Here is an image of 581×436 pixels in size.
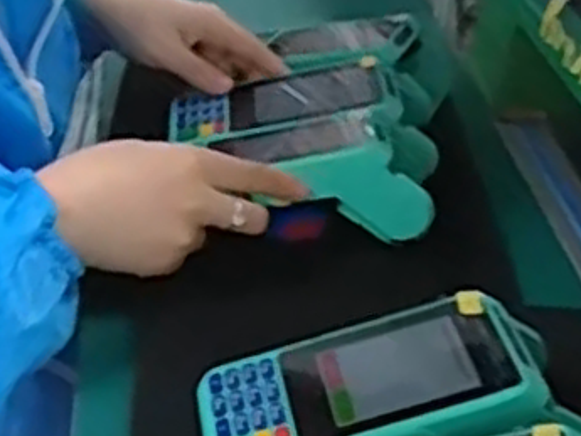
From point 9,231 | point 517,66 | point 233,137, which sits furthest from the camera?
point 517,66

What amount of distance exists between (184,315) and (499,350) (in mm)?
177

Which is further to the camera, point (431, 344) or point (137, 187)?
point (137, 187)

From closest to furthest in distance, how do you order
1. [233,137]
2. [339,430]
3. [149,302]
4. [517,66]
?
[339,430], [149,302], [233,137], [517,66]

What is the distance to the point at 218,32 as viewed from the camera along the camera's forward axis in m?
0.757

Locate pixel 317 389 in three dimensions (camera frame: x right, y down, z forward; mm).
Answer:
(12, 78, 502)

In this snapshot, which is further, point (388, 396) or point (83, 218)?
point (83, 218)

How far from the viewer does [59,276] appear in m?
0.547

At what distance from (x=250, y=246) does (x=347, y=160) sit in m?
0.074

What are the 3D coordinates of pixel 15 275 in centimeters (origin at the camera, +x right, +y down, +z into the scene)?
(-13.1, 2.7, 52.9)

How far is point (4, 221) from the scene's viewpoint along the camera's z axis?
526 millimetres

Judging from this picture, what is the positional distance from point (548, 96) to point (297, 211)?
0.290m

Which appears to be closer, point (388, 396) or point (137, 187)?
point (388, 396)

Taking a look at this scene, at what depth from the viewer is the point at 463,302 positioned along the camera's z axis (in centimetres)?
52.0

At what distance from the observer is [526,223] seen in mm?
713

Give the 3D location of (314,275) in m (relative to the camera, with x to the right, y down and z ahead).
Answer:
(0.013, 0.033, 0.628)

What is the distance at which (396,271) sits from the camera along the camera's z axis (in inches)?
25.11

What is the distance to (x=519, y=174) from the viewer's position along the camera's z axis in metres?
0.771

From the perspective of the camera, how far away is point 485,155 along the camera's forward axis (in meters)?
0.780

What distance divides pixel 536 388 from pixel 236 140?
290mm

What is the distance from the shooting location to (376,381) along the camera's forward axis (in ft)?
1.637

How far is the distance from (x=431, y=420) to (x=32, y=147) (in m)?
0.300

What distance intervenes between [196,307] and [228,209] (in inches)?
2.17
